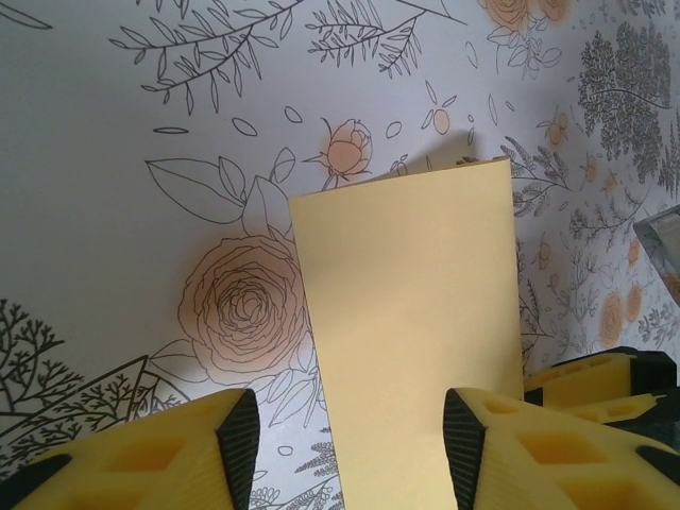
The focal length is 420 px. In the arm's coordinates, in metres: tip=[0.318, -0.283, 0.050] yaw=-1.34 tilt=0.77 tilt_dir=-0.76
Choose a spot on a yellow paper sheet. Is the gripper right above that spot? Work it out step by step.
Yellow paper sheet: pixel (407, 257)
Where the gripper would land: (276, 369)
Error right in the image ~ 0.049 m
Error up in the image ~ 0.030 m
Image right, in the arm's axes = (cos(yaw), sin(yaw)) = (cos(-1.34), sin(-1.34)) = (0.229, -0.973)
Image up, in the arm's axes = (-sin(yaw), cos(yaw)) = (0.973, 0.229)
Move = error right * image right + error up * image up = 0.049 * (0.229, -0.973) + 0.030 * (0.973, 0.229) = (0.040, -0.041) m
Target = tip + move = (0.318, -0.283) + (0.040, -0.041) = (0.358, -0.324) m
Length of the move = sqrt(0.040**2 + (-0.041)**2) = 0.057 m
Lined up (within 0.02 m)? 0.057 >= 0.02, so no
